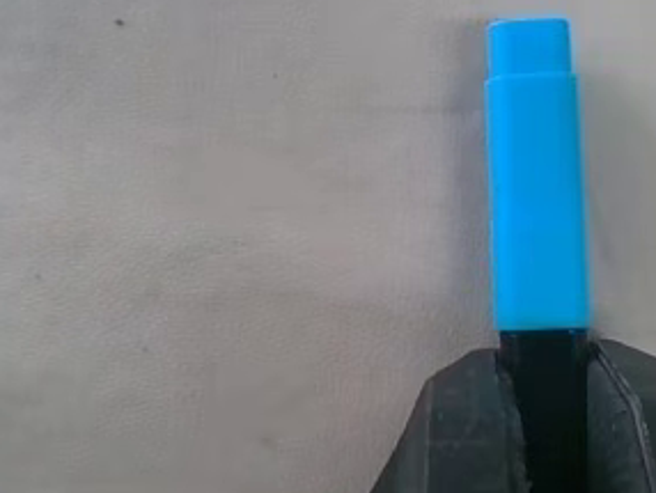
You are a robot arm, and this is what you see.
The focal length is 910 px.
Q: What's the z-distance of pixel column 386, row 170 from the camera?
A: 10.4 centimetres, roughly.
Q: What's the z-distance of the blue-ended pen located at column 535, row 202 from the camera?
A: 9.4 centimetres, roughly.
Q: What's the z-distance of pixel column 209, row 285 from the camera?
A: 10.5 centimetres, roughly.
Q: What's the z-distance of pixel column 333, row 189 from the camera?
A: 10.4 centimetres, roughly.
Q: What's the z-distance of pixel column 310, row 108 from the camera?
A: 10.7 centimetres, roughly.
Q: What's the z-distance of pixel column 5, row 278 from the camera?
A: 10.9 centimetres, roughly.
